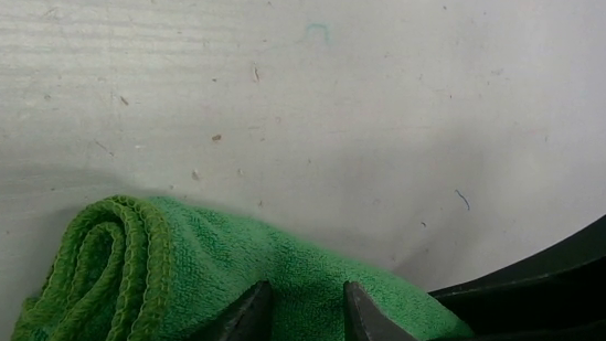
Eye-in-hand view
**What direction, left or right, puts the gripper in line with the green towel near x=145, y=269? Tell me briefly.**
To reach the green towel near x=145, y=269, the hand has to go left.

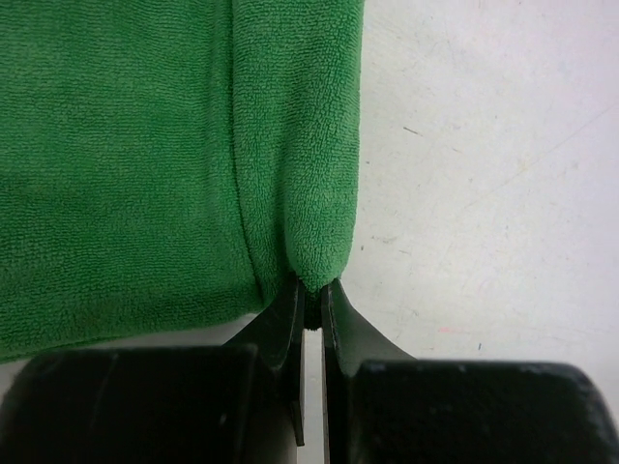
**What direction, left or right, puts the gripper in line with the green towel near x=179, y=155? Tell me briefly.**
To reach the green towel near x=179, y=155, the hand has to go left.

